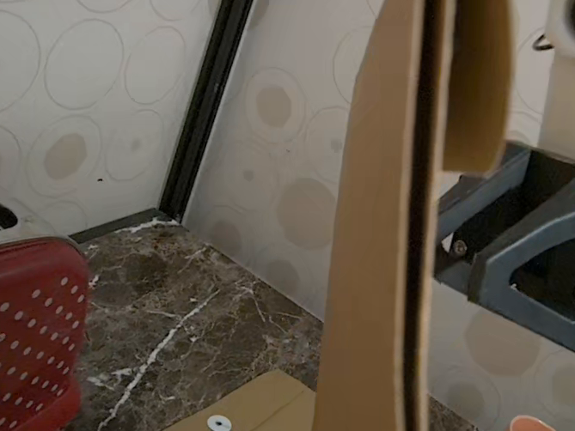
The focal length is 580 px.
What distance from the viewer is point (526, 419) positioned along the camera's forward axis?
0.629 metres

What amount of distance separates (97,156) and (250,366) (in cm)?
33.1

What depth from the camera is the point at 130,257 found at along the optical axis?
813 millimetres

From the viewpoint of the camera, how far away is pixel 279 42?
33.72 inches

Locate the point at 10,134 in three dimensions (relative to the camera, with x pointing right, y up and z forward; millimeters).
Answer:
(-285, 80, 693)

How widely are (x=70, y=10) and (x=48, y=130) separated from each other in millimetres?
134

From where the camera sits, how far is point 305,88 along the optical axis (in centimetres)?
85.1

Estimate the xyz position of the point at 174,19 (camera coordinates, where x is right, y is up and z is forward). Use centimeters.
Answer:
(-13.5, 23.8, 80.1)

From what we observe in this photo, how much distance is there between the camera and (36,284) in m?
0.448

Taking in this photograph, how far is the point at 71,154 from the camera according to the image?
0.779m

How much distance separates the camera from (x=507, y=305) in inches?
7.25

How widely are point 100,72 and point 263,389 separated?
1.319 ft

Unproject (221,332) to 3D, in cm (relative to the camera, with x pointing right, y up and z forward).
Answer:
(-7.3, -13.7, 74.2)

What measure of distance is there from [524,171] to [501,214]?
20mm

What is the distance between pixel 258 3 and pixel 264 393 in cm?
51.2

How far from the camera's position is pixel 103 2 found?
70.0 cm

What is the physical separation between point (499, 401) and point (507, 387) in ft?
0.080

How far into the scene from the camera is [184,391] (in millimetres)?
645
